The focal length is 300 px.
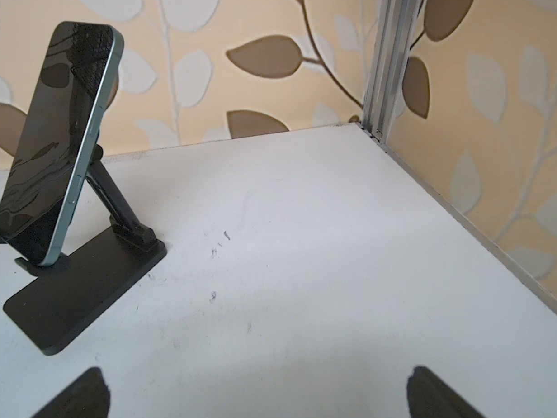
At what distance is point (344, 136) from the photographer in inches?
17.84

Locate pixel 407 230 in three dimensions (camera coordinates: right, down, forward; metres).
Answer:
(0.123, 0.019, 0.301)

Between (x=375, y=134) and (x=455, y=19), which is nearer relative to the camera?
(x=455, y=19)

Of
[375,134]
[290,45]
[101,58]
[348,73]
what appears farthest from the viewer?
[375,134]

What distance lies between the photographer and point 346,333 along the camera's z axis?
0.723ft

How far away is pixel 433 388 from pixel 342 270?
0.576 feet

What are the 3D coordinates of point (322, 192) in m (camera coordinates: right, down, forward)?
(0.049, -0.017, 0.350)

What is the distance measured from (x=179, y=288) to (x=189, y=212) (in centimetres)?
9.5

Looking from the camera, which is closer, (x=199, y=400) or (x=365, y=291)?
(x=199, y=400)

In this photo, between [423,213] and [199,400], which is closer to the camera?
[199,400]

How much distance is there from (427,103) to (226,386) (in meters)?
0.418

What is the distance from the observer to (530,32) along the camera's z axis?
0.972 ft

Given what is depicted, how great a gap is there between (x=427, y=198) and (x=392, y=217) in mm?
55

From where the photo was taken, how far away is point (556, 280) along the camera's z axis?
305mm

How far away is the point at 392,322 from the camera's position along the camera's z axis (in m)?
0.228

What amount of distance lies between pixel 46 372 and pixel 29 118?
165 millimetres

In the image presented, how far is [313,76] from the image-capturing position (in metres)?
0.470

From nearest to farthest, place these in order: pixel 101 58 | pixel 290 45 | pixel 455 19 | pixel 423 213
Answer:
pixel 101 58, pixel 423 213, pixel 455 19, pixel 290 45

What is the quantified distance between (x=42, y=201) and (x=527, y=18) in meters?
0.429

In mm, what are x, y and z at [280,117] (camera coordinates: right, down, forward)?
(2, -138, 493)

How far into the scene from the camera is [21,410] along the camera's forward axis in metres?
0.177

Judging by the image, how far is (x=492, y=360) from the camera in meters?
0.208

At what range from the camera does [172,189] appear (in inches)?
14.01
